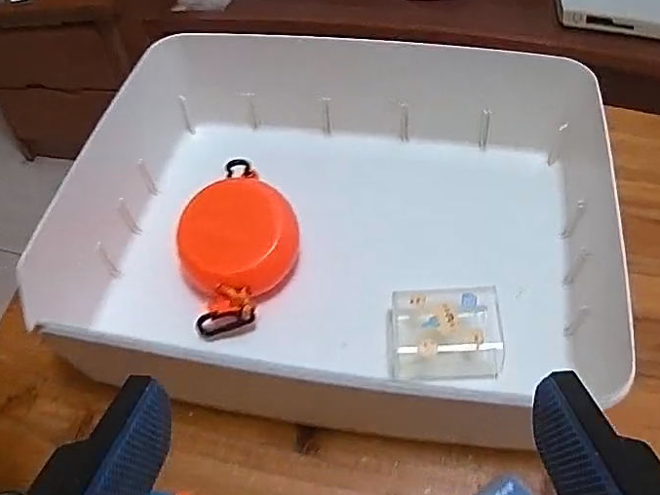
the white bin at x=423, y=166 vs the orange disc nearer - The orange disc
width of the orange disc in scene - 3.0 inches
